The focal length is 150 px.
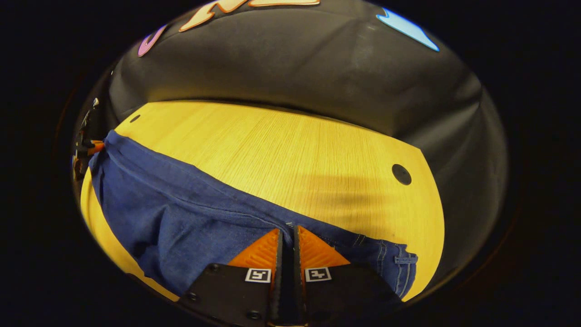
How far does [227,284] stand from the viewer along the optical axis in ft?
0.185
